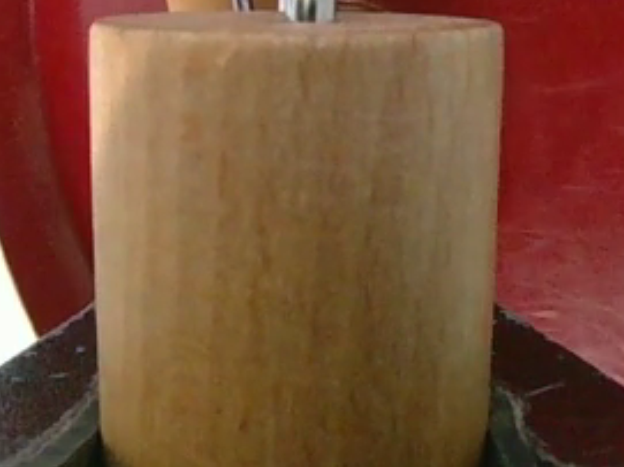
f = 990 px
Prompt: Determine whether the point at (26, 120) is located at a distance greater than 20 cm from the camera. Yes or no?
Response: Yes

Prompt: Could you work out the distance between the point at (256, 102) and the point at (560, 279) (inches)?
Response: About 6.4 in

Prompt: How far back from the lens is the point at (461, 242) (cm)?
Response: About 7.7 cm

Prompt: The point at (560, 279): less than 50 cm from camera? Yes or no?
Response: Yes

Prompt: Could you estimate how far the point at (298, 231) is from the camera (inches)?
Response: About 2.8 in

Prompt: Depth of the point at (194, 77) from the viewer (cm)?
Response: About 7.0 cm

